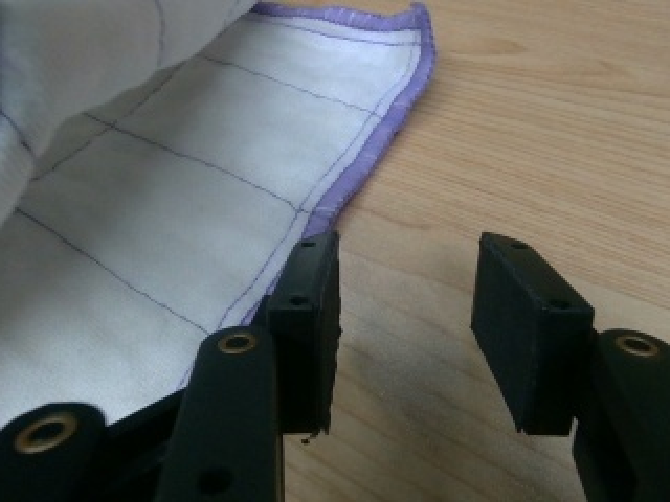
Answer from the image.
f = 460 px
distant one of the purple hem at (361,157), the surface at (549,371)	The purple hem at (361,157).
nearer the camera, the surface at (147,268) or the surface at (578,289)	The surface at (578,289).
depth to the surface at (216,222)	145 mm.
the surface at (447,429) vs the surface at (269,354) nearer	The surface at (269,354).
the surface at (578,446) camera range	67 mm.
the purple hem at (361,157) → the surface at (269,354) length	94 mm.
